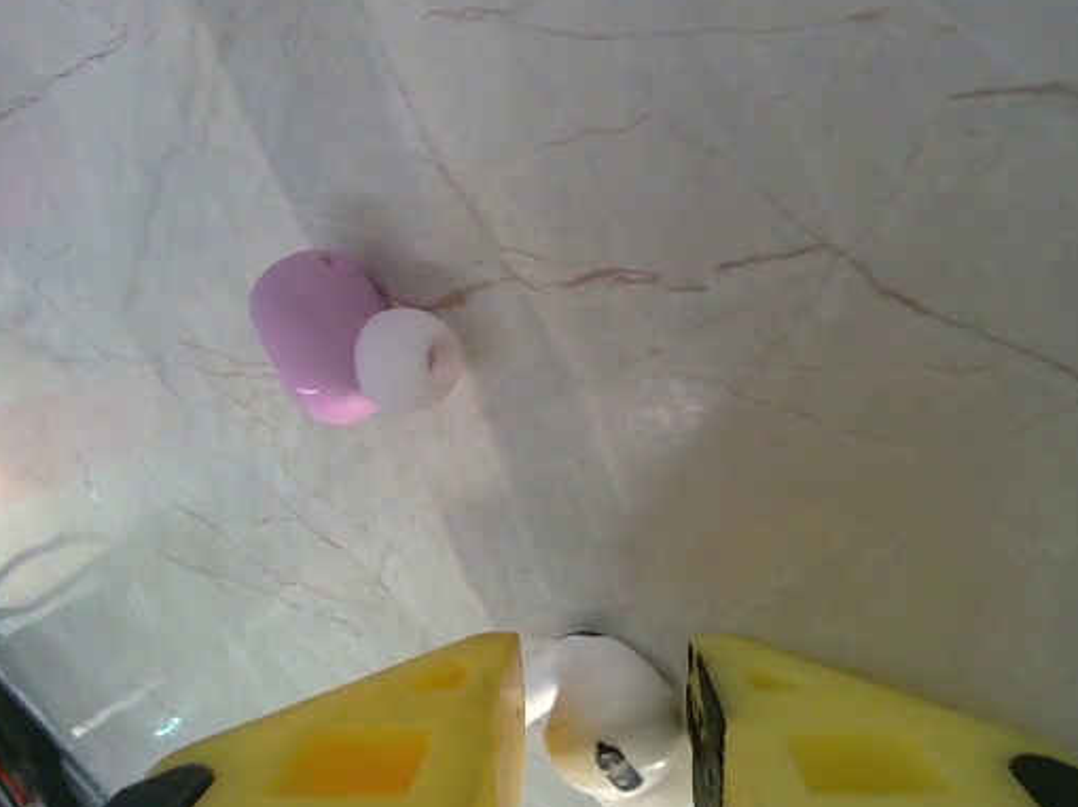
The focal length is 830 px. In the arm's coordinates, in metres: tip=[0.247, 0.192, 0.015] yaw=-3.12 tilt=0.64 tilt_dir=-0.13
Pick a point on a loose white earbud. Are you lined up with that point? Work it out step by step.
Loose white earbud: pixel (619, 755)
Where the gripper would land if lowered vertically: (604, 678)
Gap right in the image ≈ 0.004 m
Gap up in the image ≈ -0.006 m
Image right, in the arm's axes = (cos(yaw), sin(yaw)) = (cos(-3.12), sin(-3.12)) = (-1.000, -0.022)
Image up, in the arm's axes = (-sin(yaw), cos(yaw)) = (0.022, -1.000)
Move = gap right × image right + gap up × image up = 0.004 × (-1.000, -0.022) + (-0.006) × (0.022, -1.000) = (-0.004, 0.006) m
New position = tip + move = (0.247, 0.192) + (-0.004, 0.006) = (0.243, 0.198) m
Distance to move = √((-0.004)² + 0.006²) = 0.007 m
Lined up (within 0.02 m)? 0.007 < 0.02, so yes
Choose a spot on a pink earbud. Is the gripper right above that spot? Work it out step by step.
Pink earbud: pixel (318, 333)
Where the gripper would land if lowered vertically: (604, 678)
Gap right in the image ≈ -0.037 m
Gap up in the image ≈ 0.035 m
Image right, in the arm's axes = (cos(yaw), sin(yaw)) = (cos(-3.12), sin(-3.12)) = (-1.000, -0.022)
Image up, in the arm's axes = (-sin(yaw), cos(yaw)) = (0.022, -1.000)
Move = gap right × image right + gap up × image up = -0.037 × (-1.000, -0.022) + 0.035 × (0.022, -1.000) = (0.038, -0.034) m
New position = tip + move = (0.247, 0.192) + (0.038, -0.034) = (0.285, 0.158) m
Distance to move = √(0.038² + (-0.034)²) = 0.051 m
Lined up (within 0.02 m)? 0.051 ≥ 0.02, so no
